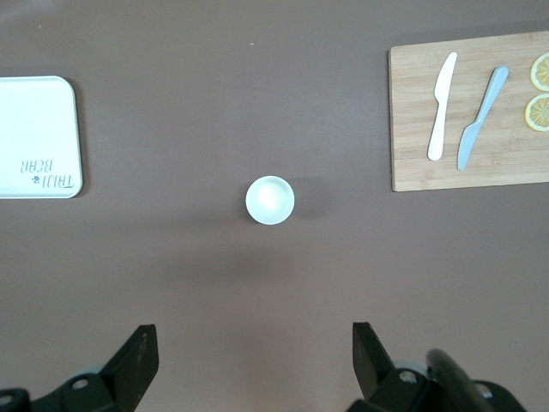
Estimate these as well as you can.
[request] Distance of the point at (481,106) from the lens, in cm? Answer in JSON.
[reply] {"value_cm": 53.9}
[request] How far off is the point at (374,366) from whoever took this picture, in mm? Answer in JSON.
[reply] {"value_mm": 115}
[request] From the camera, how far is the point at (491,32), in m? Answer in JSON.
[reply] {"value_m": 0.537}
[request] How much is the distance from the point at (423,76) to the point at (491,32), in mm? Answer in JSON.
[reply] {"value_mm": 131}
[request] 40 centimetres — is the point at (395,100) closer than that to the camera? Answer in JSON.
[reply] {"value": false}
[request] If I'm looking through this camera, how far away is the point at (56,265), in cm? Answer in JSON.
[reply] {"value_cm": 65.0}
